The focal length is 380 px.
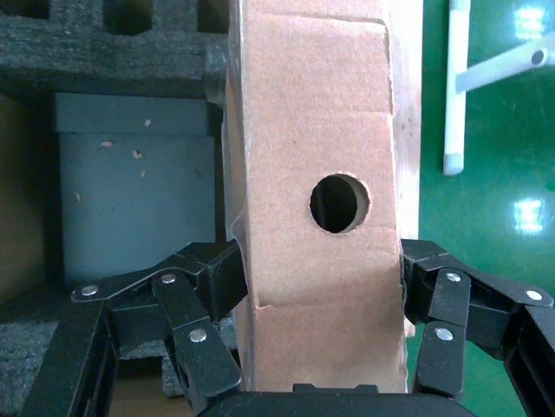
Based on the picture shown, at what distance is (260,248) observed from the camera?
0.121 meters

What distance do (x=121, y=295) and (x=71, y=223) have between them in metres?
0.376

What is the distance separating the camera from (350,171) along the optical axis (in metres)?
0.125

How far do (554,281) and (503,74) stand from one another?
86.0 cm

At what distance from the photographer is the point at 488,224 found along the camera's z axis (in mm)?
1227

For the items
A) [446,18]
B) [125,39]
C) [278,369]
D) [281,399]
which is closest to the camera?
[281,399]

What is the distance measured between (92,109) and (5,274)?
188 mm

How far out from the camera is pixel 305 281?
0.402 feet

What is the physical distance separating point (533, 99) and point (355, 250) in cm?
140.5

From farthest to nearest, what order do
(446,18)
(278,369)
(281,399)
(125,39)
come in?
(446,18) > (125,39) > (278,369) > (281,399)

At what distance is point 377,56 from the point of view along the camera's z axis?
0.418 ft

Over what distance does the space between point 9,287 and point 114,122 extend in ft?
0.657

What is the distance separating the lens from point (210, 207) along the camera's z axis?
458 mm

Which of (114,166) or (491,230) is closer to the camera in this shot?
(114,166)

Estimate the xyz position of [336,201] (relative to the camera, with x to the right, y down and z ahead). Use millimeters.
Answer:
(21, -2, 133)

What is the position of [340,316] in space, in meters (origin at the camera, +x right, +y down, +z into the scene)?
(0.021, 0.036, 0.124)

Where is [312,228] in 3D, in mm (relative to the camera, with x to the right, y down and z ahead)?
(12, 7, 123)

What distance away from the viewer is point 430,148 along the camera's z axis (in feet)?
3.785

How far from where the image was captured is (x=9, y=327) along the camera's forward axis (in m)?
0.330

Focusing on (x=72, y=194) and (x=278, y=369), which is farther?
(x=72, y=194)

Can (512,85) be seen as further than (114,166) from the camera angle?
Yes

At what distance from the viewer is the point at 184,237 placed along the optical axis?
1.501ft

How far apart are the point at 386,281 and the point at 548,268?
4.936 ft
